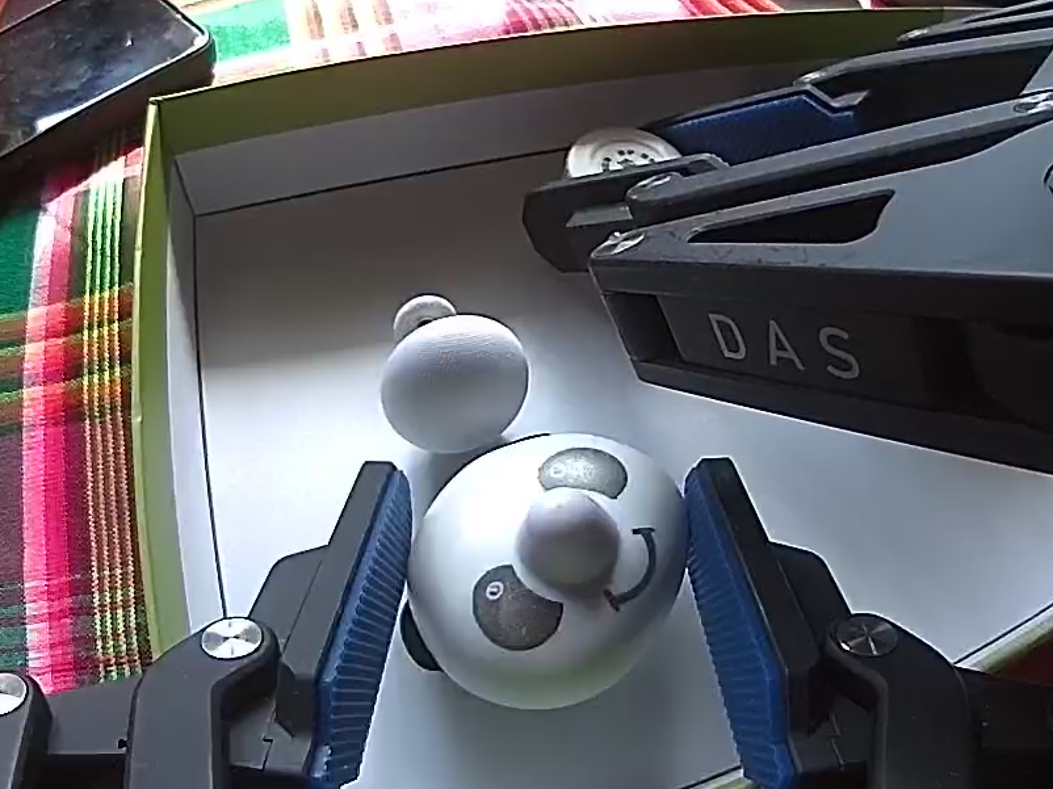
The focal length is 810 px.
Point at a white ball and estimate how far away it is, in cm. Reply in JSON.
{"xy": [460, 370], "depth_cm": 13.1}
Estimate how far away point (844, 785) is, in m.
0.063
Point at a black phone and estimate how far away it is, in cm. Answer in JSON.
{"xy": [66, 74], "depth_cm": 19.7}
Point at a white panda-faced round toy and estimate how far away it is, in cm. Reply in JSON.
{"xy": [546, 561], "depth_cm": 10.0}
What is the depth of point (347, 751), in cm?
7.4
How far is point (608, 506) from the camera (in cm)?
11.0
